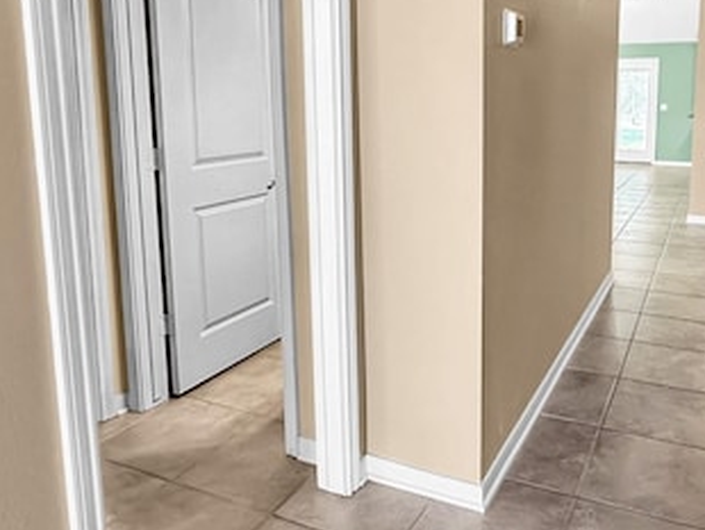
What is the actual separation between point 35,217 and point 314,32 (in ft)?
3.26

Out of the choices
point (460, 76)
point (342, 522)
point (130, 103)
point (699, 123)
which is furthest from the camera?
point (699, 123)

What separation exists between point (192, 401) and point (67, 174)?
2.00 meters

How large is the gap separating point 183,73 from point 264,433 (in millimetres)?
1539

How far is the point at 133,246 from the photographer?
9.20 feet

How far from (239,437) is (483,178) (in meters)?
1.53

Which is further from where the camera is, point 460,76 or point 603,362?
point 603,362

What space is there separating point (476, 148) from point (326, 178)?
492 millimetres

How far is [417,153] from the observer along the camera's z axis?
1.87 metres

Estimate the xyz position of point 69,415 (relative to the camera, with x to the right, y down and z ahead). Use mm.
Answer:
(-471, 245, 1264)

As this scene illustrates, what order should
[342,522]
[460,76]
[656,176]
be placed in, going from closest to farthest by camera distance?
1. [460,76]
2. [342,522]
3. [656,176]

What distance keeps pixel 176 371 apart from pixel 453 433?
4.72ft

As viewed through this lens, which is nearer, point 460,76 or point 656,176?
point 460,76

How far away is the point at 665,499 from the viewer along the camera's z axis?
2.01 m

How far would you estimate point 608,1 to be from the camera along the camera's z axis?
3.08 metres

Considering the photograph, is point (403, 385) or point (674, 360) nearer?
point (403, 385)

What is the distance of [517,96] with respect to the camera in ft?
6.38

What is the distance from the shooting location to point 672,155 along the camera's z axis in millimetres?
10858

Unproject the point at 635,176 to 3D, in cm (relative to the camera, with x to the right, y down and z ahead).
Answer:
(477, -147, 939)

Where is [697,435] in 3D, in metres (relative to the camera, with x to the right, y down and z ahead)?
(1.38, 0.68, 2.32)

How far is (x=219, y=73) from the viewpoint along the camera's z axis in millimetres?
2891

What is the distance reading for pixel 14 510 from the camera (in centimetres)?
122

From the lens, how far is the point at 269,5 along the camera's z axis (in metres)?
2.07
